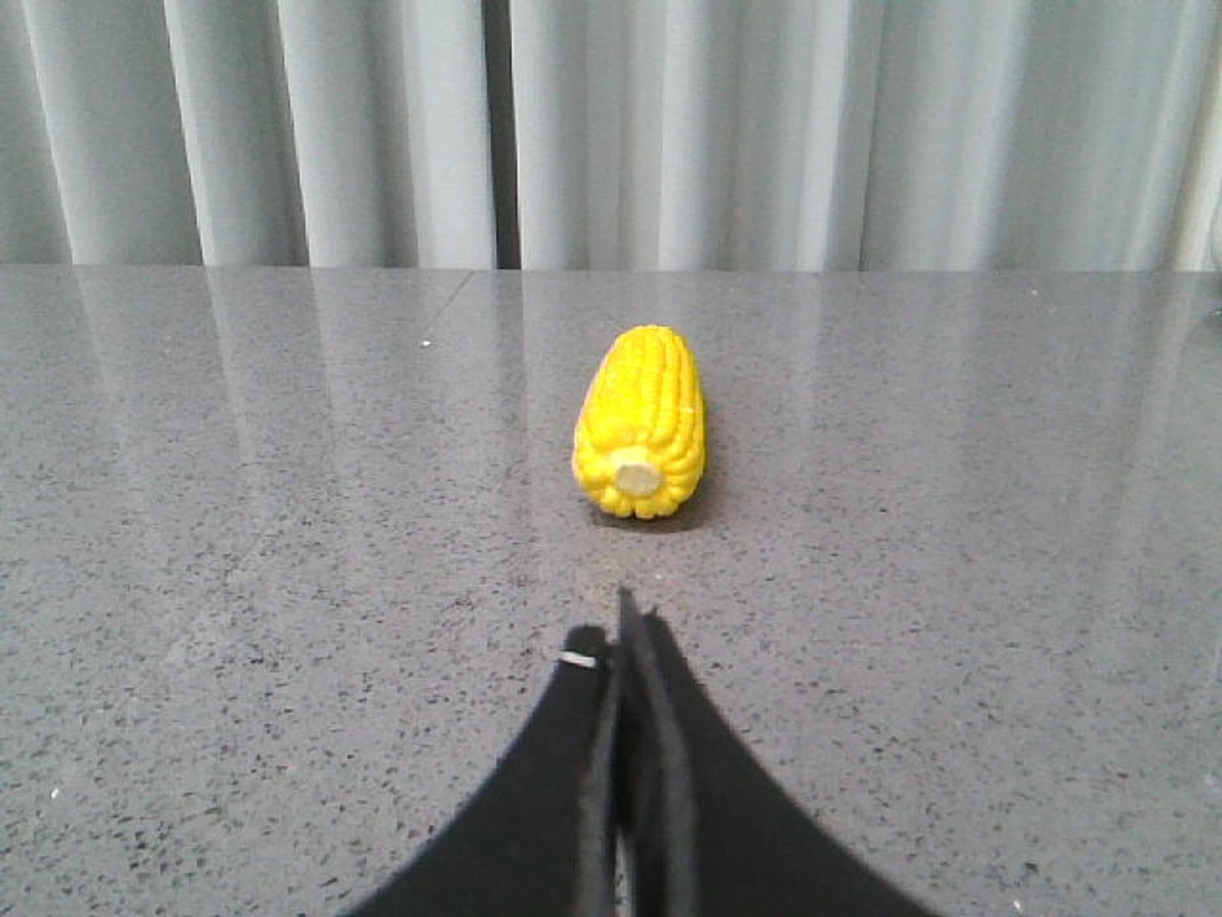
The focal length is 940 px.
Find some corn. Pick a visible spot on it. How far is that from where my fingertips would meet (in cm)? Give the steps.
Where the fingertips would meet: at (629, 694), depth ≈ 11.7 cm
Corn: at (644, 423), depth ≈ 34.7 cm
Ahead = object depth − fingertip depth = 34.7 − 11.7 = 23.0 cm
Right of the fingertips ≈ 1.2 cm
Down from the fingertips ≈ -3.7 cm
Total distance = √(ahead² + right² + down²) = √(23.0² + 1.2² + (-3.7)²) = 23.3 cm
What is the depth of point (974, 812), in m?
0.225
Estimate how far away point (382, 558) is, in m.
0.334
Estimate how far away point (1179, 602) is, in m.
0.308
